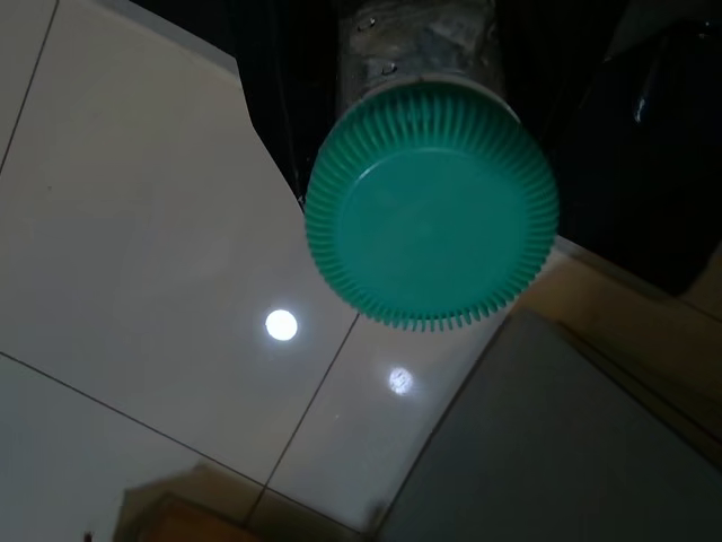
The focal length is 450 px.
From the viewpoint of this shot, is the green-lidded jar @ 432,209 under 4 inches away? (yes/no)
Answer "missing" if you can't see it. Yes.
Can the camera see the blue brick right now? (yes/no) No.
